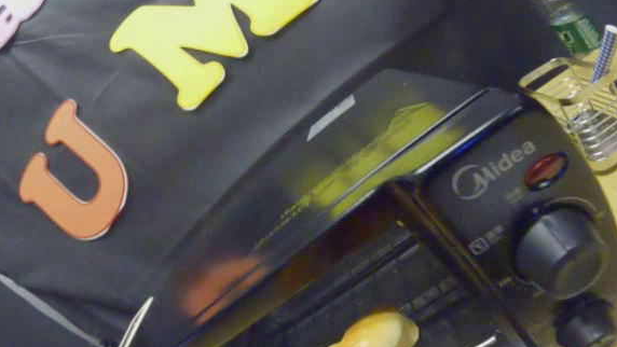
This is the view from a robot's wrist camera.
How far away does the open oven at (413,216) sit from the point where this was shot? Answer in centimeters. A rough figure will do.
Answer:
around 12 centimeters
How far away does point (364,26) sit from the point where this was shot? Answer in centimeters. A rough figure will do.
Answer:
around 56 centimeters
How far away does point (379,43) sit from the point where this was shot? Answer in centimeters. A rough figure will do.
Answer:
around 57 centimeters
How far away does point (391,218) sit from the point where this was shot? Answer in centimeters. A rough figure will do.
Answer:
around 12 centimeters
